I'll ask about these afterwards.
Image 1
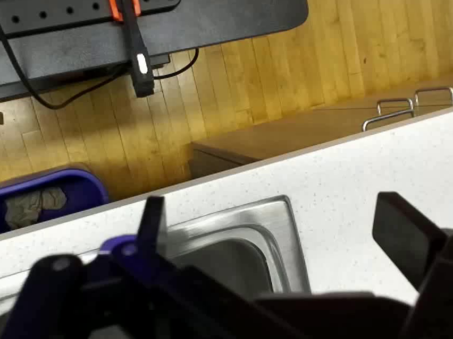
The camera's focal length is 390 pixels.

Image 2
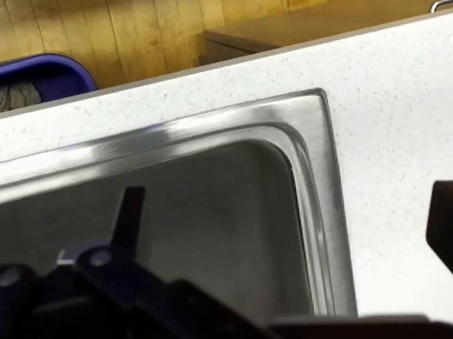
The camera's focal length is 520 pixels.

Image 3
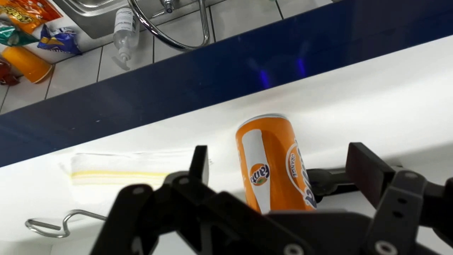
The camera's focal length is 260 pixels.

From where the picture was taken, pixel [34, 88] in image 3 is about 917 millimeters away.
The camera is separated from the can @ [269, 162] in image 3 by 212 millimeters.
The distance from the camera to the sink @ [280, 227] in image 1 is 506 millimeters.
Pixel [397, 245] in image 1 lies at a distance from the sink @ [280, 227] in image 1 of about 363 millimeters.
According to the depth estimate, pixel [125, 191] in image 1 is 1269 millimeters from the camera.
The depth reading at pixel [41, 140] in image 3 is 255 millimeters.
